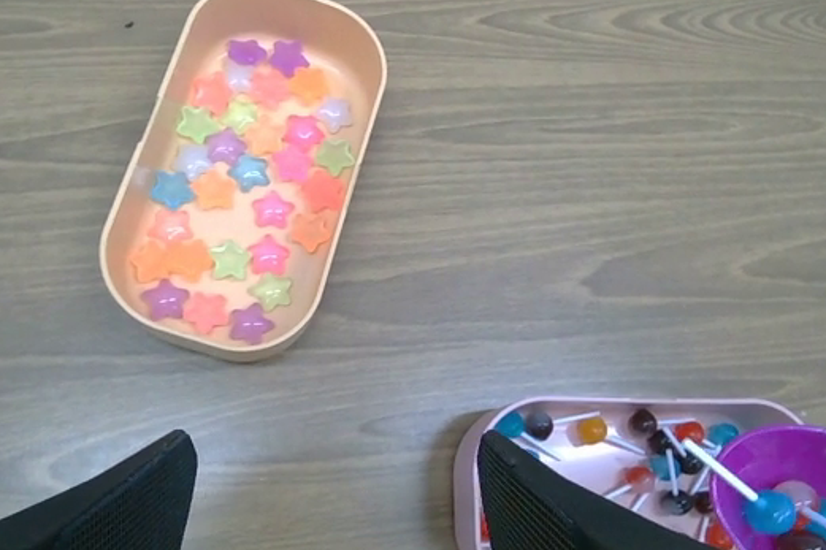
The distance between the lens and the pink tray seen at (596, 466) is 340 mm.
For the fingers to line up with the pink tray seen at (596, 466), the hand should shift 137 mm right.
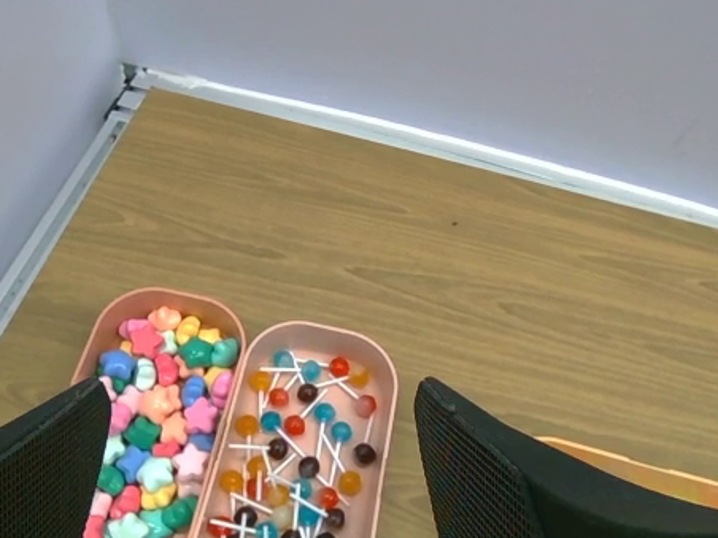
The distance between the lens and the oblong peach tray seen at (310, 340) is 438 mm.
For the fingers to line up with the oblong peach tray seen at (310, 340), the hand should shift 24 mm right.
